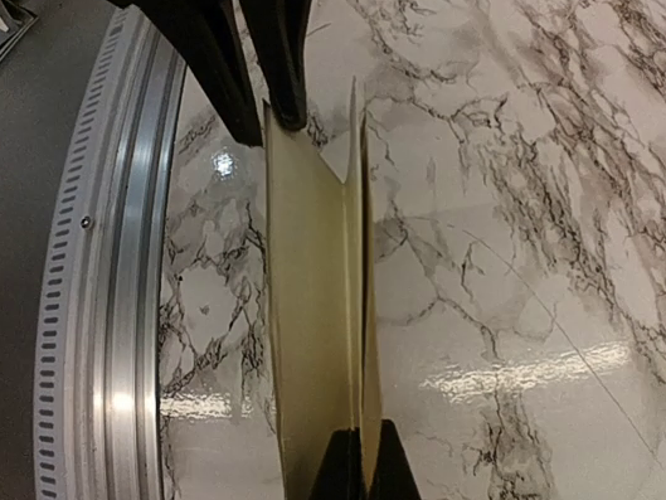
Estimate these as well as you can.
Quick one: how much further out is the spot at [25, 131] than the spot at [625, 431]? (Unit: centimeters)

21 cm

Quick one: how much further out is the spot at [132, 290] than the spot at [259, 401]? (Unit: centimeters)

5 cm

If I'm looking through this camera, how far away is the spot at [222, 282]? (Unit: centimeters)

27 cm

